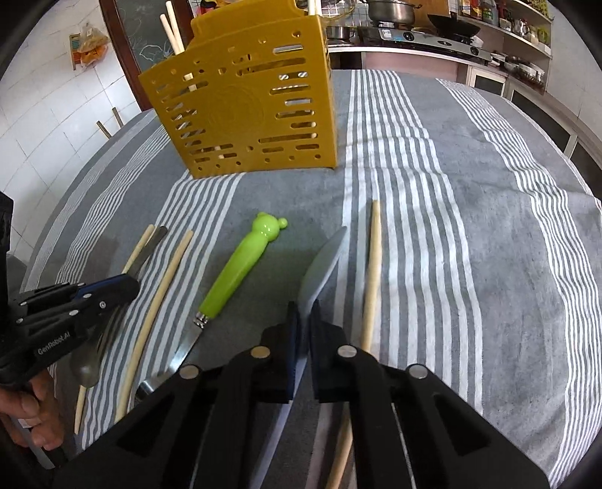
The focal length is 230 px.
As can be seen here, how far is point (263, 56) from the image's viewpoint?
115 millimetres

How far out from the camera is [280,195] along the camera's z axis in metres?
0.18

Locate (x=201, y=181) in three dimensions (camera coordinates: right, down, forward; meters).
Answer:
(-0.100, -0.066, 0.210)

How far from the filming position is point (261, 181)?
0.19 metres

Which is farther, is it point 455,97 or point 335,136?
point 455,97

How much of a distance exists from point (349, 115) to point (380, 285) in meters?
0.22

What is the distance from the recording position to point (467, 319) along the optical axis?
0.10m

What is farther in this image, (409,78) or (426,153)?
(409,78)

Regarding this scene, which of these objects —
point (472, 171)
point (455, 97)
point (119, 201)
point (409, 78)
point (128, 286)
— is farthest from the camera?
point (409, 78)

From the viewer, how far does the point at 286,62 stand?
11.9 centimetres

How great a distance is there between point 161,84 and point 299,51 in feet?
0.38

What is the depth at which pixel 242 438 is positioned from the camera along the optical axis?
3.9cm

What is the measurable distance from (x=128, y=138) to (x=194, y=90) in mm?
408

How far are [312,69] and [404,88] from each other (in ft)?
0.90

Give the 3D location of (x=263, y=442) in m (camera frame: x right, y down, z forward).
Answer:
(-0.019, 0.095, 0.082)

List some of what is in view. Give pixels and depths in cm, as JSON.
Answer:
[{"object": "grey spoon", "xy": [324, 260], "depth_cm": 13.5}, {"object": "green knife", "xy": [241, 263], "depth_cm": 13.7}, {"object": "yellow holder", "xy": [248, 105], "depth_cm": 15.0}, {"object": "chopstick", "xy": [373, 271], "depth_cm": 13.0}]

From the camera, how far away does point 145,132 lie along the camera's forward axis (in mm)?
358

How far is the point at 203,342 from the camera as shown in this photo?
120 mm
